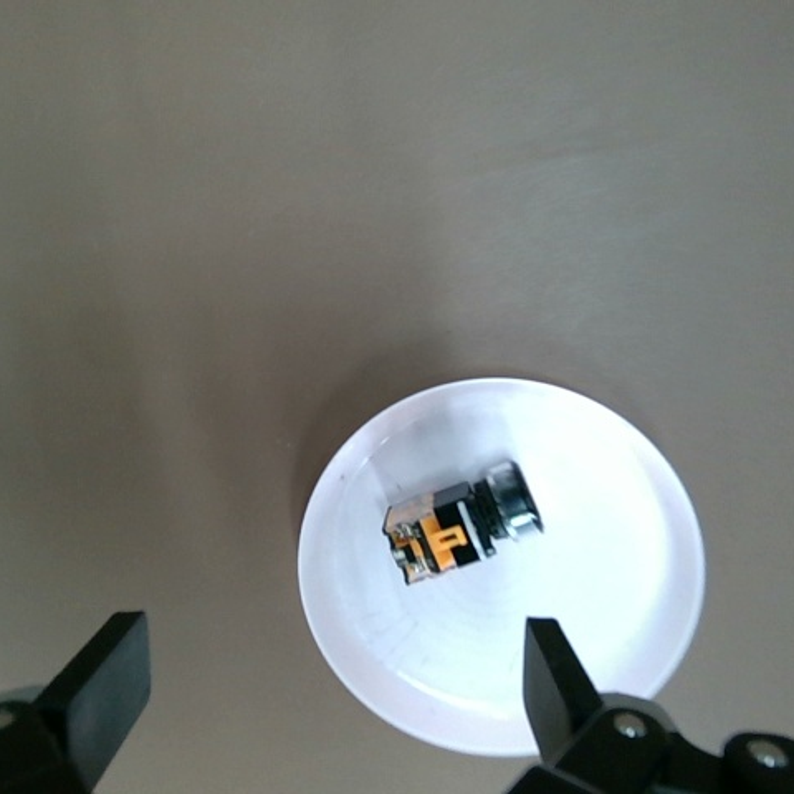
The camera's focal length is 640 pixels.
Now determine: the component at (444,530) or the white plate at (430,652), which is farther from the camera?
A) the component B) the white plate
B) the white plate

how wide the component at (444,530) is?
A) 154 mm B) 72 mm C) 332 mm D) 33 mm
D) 33 mm

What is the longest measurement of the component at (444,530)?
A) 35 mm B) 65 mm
B) 65 mm

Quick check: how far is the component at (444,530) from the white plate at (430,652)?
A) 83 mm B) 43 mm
A) 83 mm

